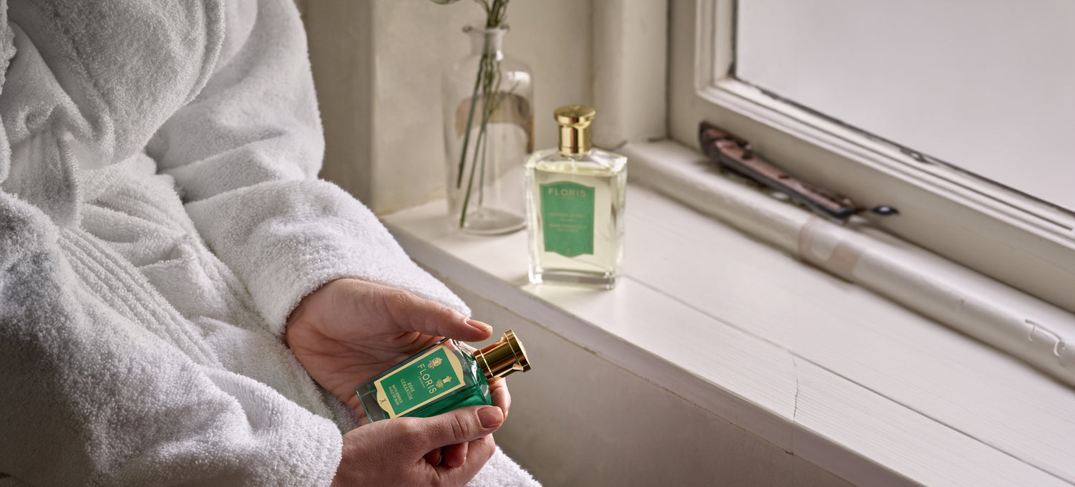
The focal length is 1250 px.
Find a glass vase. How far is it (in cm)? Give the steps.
Position in the image: (487, 135)
Edges: (487, 30), (487, 234)
Size in pixels = 234 - 30 = 204 px
Physical size ~ 16.5 cm
Distance from the camera = focal length * physical size / size in pixels = 1250 * 16.5 / 204 = 101.1 cm
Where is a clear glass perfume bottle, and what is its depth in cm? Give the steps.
Position in the image: (575, 206)
Edges: (575, 105), (577, 284)
Size in pixels = sqrt((577 - 575)**2 + (284 - 105)**2) = 179 px
Physical size ~ 13.3 cm
Distance from the camera = focal length * physical size / size in pixels = 1250 * 13.3 / 179 = 92.9 cm
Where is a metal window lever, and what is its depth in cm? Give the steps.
Position in the image: (775, 177)
Edges: (698, 137), (896, 214)
Size in pixels = sqrt((896 - 698)**2 + (214 - 137)**2) = 212 px
Physical size ~ 17.7 cm
Distance from the camera = focal length * physical size / size in pixels = 1250 * 17.7 / 212 = 104.4 cm
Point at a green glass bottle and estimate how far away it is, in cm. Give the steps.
Position in the image: (441, 379)
Edges: (363, 403), (524, 352)
Size in pixels = sqrt((524 - 363)**2 + (403 - 352)**2) = 169 px
Physical size ~ 10.3 cm
Distance from the camera = focal length * physical size / size in pixels = 1250 * 10.3 / 169 = 76.2 cm
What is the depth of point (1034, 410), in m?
0.825
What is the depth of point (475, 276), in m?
0.990
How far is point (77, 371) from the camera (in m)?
0.675
